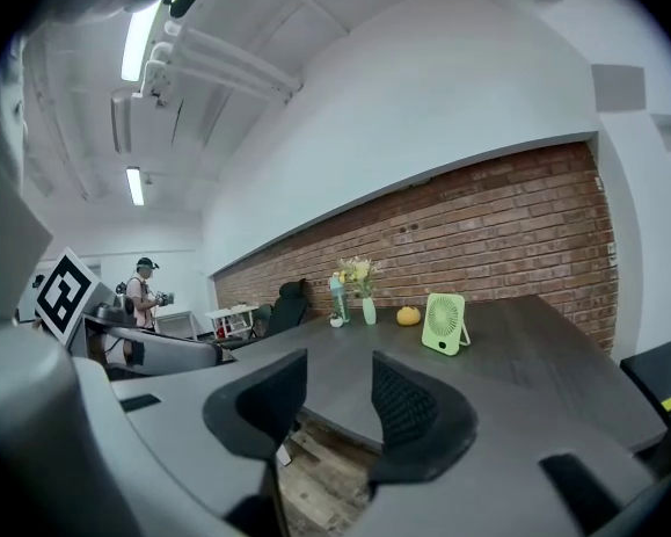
In this photo, of the spot at pixel (299, 194) and the spot at pixel (352, 201), the more distant one is the spot at pixel (299, 194).
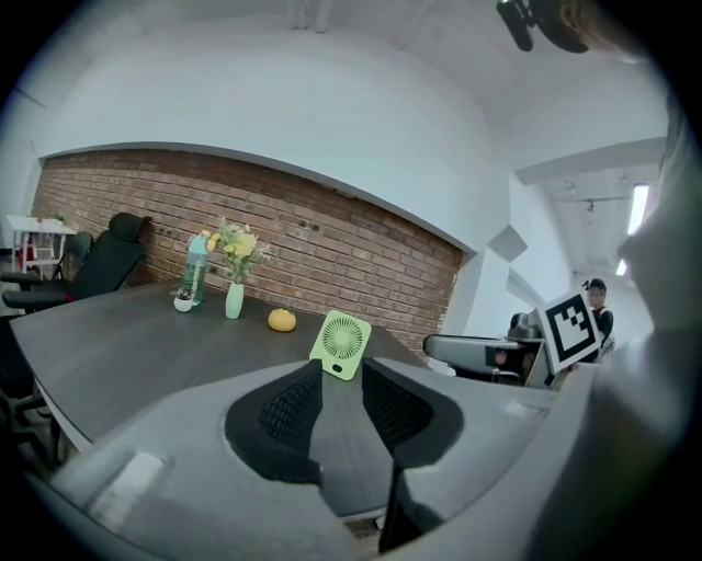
In this photo, of the spot at pixel (214, 227) and the spot at pixel (446, 293), the more distant one is the spot at pixel (446, 293).
